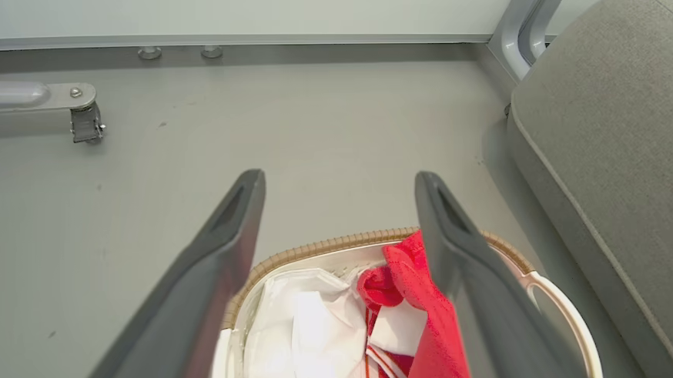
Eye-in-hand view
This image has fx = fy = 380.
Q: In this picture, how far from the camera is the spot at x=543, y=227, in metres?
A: 0.643 m
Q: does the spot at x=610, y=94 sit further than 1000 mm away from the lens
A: No
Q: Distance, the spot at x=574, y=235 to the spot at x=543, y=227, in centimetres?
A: 12.2 cm
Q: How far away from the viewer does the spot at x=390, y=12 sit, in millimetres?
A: 714 mm
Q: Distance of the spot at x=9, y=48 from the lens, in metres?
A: 0.597 m
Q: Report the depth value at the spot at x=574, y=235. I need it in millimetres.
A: 523 mm
